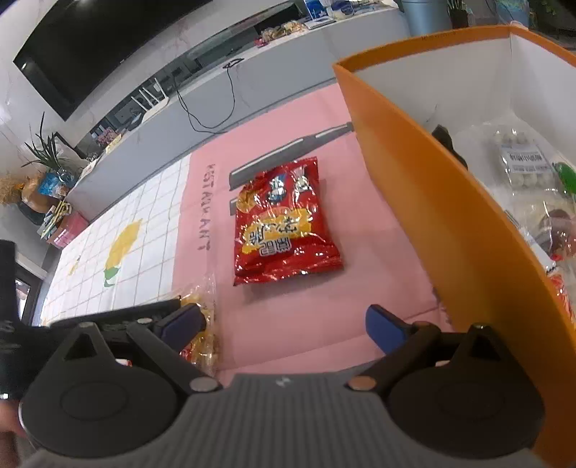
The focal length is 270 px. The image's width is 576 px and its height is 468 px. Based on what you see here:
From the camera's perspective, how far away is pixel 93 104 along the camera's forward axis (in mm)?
1266

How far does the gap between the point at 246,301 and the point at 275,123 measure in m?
0.26

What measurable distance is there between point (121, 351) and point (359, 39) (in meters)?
1.50

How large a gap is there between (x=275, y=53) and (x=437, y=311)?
53.13 inches

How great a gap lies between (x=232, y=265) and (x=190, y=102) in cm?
130.7

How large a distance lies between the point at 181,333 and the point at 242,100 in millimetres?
1409

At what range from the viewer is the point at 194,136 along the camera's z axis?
1379 millimetres

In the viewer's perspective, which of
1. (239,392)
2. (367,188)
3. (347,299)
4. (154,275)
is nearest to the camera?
(239,392)

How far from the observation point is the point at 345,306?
0.590 feet

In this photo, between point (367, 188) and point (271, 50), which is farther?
point (271, 50)

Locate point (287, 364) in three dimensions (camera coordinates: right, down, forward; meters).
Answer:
(0.003, 0.084, 0.174)

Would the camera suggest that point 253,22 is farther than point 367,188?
Yes

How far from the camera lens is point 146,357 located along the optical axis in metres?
0.07

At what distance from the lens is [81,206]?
5.124 feet

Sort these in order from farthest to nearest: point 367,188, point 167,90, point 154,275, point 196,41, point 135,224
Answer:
point 167,90 > point 196,41 > point 135,224 > point 154,275 > point 367,188

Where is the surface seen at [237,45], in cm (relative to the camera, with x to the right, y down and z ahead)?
(-28.6, -123.3, 134.3)

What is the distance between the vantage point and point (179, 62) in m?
1.24

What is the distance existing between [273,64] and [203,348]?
1341 millimetres

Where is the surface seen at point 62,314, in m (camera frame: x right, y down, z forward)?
(-0.417, 0.136, 0.369)

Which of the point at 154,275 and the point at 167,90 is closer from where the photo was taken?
the point at 154,275

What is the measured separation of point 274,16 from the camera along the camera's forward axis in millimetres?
1220

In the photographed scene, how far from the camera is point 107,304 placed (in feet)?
1.01

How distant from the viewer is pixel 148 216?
37.5 centimetres
